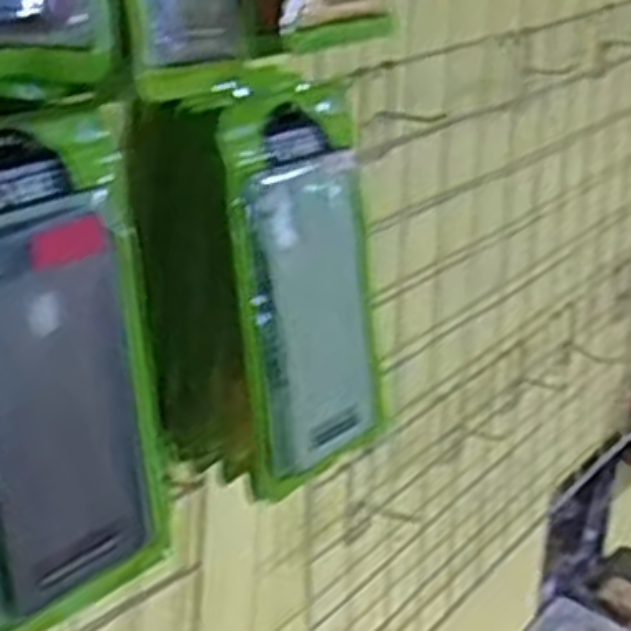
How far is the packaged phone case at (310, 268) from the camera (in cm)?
63.0
